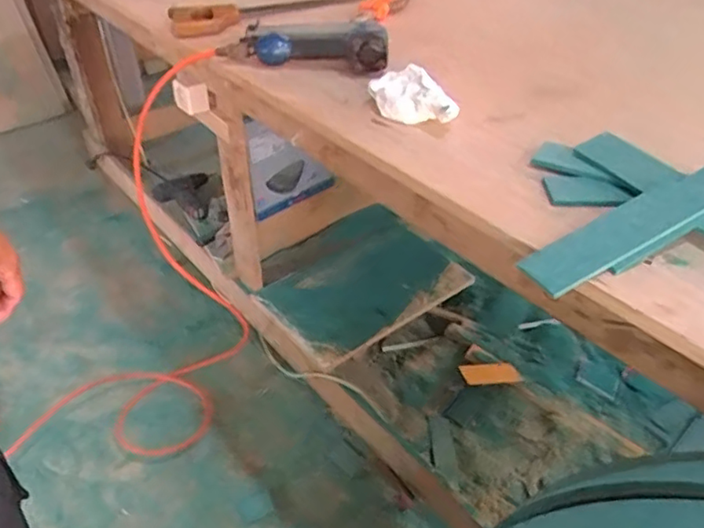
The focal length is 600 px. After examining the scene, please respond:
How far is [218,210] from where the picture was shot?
1.636 m

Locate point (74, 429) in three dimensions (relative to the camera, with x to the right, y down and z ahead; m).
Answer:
(-0.647, 0.385, 1.408)

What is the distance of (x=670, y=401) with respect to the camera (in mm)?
1325

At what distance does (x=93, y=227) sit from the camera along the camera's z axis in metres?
1.917

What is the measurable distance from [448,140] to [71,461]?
1130mm

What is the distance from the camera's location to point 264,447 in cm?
133.5

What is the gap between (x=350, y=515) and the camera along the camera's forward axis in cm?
120.6

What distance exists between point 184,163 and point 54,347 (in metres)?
0.946

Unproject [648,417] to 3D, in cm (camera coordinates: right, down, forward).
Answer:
(65.4, 33.9, 133.4)

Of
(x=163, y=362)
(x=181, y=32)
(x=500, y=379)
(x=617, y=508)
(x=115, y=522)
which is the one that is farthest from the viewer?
(x=163, y=362)

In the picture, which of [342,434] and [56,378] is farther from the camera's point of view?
[56,378]

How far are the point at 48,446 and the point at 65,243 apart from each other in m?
0.727

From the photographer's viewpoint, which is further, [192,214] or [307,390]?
[192,214]

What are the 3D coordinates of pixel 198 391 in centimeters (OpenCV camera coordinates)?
(-36.2, 30.1, 142.6)

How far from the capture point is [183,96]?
1.132m

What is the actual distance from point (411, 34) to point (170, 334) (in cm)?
93.5

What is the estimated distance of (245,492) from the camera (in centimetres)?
125.1

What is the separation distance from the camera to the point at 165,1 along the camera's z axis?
1.282 m

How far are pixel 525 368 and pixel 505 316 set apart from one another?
145 millimetres

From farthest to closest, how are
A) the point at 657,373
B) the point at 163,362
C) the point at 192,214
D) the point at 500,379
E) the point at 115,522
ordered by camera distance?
1. the point at 192,214
2. the point at 163,362
3. the point at 500,379
4. the point at 115,522
5. the point at 657,373

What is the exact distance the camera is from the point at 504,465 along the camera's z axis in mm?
1269

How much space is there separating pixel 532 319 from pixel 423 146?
2.826ft

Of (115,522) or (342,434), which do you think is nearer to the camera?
(115,522)
